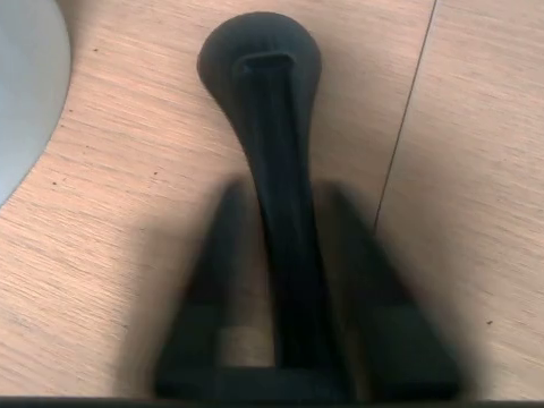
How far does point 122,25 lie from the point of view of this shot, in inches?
5.7 in.
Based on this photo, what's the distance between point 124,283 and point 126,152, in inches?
1.8 in.
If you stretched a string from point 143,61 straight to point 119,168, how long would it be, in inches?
1.7 in.
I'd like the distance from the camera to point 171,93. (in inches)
5.4 in.
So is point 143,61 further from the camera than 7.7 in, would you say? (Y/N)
N.
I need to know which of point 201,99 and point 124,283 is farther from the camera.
Point 201,99.
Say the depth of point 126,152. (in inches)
5.2 in.
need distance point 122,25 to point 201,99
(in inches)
1.8 in.
